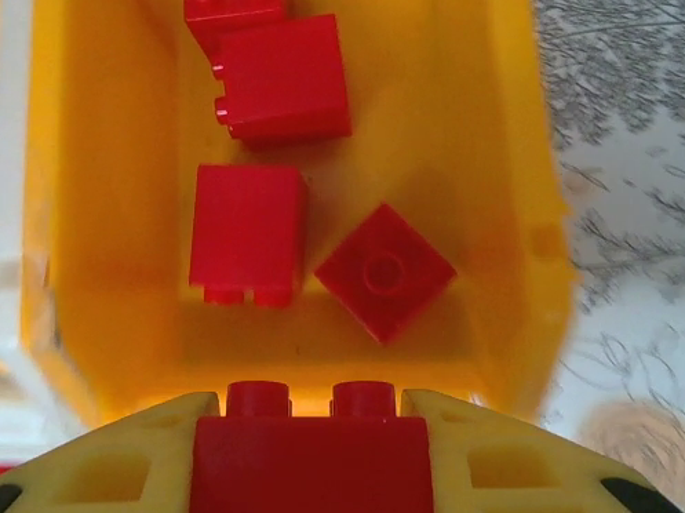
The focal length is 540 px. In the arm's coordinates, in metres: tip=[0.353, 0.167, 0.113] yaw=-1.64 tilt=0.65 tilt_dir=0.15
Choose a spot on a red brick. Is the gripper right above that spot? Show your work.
Red brick: pixel (312, 504)
Going straight down, the gripper lands at: (308, 419)
Error right in the image ≈ 0.005 m
Error up in the image ≈ -0.004 m
Image right, in the arm's axes = (cos(yaw), sin(yaw)) = (cos(-1.64), sin(-1.64)) = (-0.069, -0.998)
Image up, in the arm's axes = (-sin(yaw), cos(yaw)) = (0.998, -0.069)
Move = error right × image right + error up × image up = 0.005 × (-0.069, -0.998) + (-0.004) × (0.998, -0.069) = (-0.004, -0.005) m
Goal = tip + move = (0.353, 0.167) + (-0.004, -0.005) = (0.349, 0.162) m
Length of the move = √((-0.004)² + (-0.005)²) = 0.006 m
Lined up (within 0.02 m)? 0.006 < 0.02, so yes
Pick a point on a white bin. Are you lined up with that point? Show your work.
White bin: pixel (14, 134)
Going straight down, the gripper lands at: (308, 419)
Error right in the image ≈ -0.075 m
Error up in the image ≈ 0.063 m
Image right, in the arm's axes = (cos(yaw), sin(yaw)) = (cos(-1.64), sin(-1.64)) = (-0.069, -0.998)
Image up, in the arm's axes = (-sin(yaw), cos(yaw)) = (0.998, -0.069)
Move = error right × image right + error up × image up = -0.075 × (-0.069, -0.998) + 0.063 × (0.998, -0.069) = (0.068, 0.071) m
Goal = tip + move = (0.353, 0.167) + (0.068, 0.071) = (0.421, 0.238) m
Length of the move = √(0.068² + 0.071²) = 0.098 m
Lined up (within 0.02 m)? 0.098 ≥ 0.02, so no
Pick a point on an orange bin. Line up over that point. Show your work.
Orange bin: pixel (503, 90)
Going straight down, the gripper lands at: (308, 419)
Error right in the image ≈ 0.042 m
Error up in the image ≈ 0.066 m
Image right, in the arm's axes = (cos(yaw), sin(yaw)) = (cos(-1.64), sin(-1.64)) = (-0.069, -0.998)
Image up, in the arm's axes = (-sin(yaw), cos(yaw)) = (0.998, -0.069)
Move = error right × image right + error up × image up = 0.042 × (-0.069, -0.998) + 0.066 × (0.998, -0.069) = (0.063, -0.046) m
Goal = tip + move = (0.353, 0.167) + (0.063, -0.046) = (0.416, 0.121) m
Length of the move = √(0.063² + (-0.046)²) = 0.078 m
Lined up already (within 0.02 m)? 0.078 ≥ 0.02, so no
